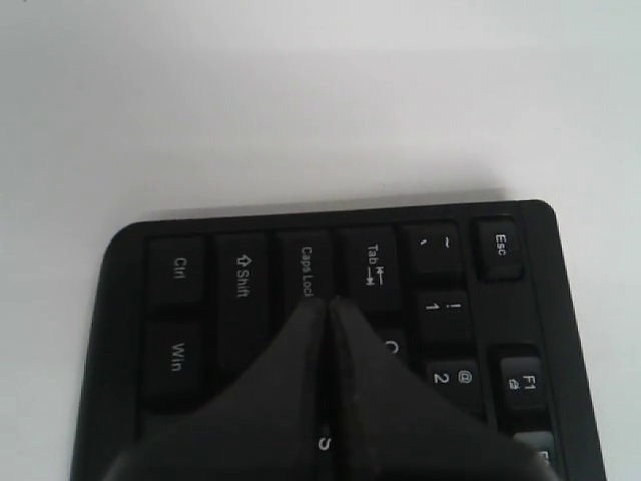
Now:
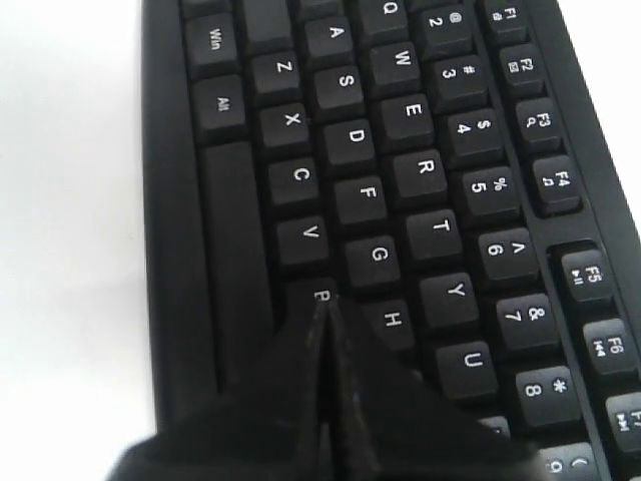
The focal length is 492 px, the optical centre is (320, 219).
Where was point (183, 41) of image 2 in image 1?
[140, 344]
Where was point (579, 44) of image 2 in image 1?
[600, 380]
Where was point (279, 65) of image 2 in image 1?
hidden
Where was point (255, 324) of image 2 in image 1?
out of view
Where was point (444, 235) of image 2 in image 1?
out of view
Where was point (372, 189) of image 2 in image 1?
out of view
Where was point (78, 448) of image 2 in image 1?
out of view
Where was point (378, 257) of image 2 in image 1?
out of view
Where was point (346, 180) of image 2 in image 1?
out of view
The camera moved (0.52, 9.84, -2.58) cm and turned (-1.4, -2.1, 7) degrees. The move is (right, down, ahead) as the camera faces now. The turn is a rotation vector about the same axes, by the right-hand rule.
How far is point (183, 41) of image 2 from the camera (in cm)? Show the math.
Same point in image 1: (140, 344)
Lens distortion: small
With the camera's turn undone = (140, 344) rotated by (1.4, 2.1, -7) degrees = (177, 349)
Disparity in y = 349 - 41 = 308 px
Pixels from centre = 349 - 219 = 130 px
Depth = (focal length * move down - pixels from centre * move ahead) / disparity = (492 * 9.84 - 130 * (-2.58)) / 308 = (4841.28 - (-335.4)) / 308 = 5176.68 / 308 = 16.8 cm
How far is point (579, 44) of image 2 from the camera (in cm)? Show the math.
Same point in image 1: (600, 380)
Lens distortion: small
With the camera's turn undone = (600, 380) rotated by (1.4, 2.1, -7) degrees = (640, 333)
Disparity in y = 333 - 44 = 289 px
Pixels from centre = 333 - 219 = 114 px
Depth = (focal length * move down - pixels from centre * move ahead) / disparity = (492 * 9.84 - 114 * (-2.58)) / 289 = (4841.28 - (-294.12)) / 289 = 5135.4 / 289 = 17.8 cm
